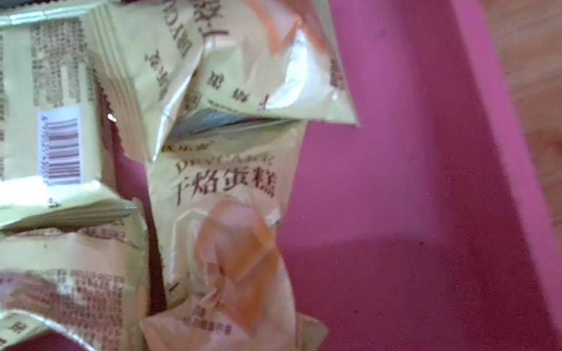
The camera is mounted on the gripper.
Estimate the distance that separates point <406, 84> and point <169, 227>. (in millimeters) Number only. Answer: 81
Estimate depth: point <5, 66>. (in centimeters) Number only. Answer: 10.7
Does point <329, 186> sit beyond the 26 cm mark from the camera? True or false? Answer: False.
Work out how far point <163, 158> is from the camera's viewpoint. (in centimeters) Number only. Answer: 10.7
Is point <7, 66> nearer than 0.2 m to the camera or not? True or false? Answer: True.
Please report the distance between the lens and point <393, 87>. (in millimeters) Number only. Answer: 132
